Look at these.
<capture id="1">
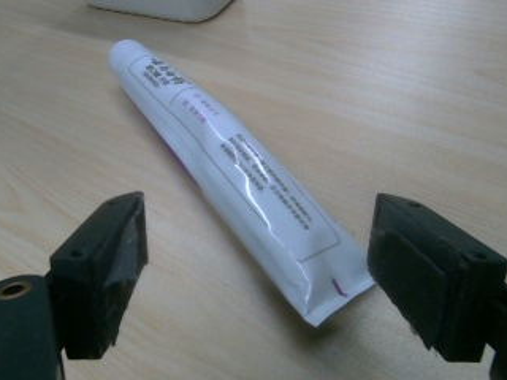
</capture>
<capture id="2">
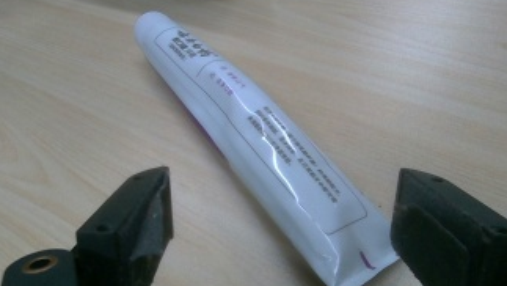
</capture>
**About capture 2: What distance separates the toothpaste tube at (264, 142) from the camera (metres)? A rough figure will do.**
0.14 m

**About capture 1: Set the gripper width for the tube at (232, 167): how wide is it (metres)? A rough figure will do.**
0.03 m

